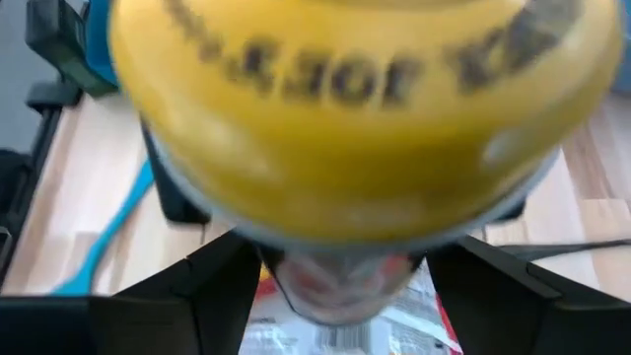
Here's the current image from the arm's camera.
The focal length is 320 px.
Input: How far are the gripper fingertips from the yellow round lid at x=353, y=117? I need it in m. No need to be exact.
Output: I'd put it at 0.07 metres.
